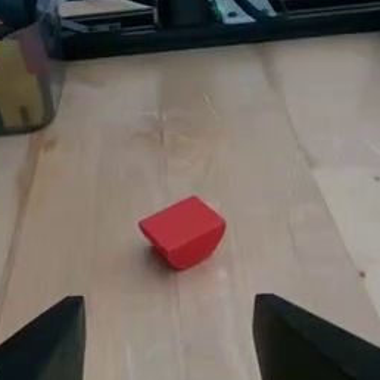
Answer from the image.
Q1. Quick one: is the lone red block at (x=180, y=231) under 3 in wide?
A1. Yep

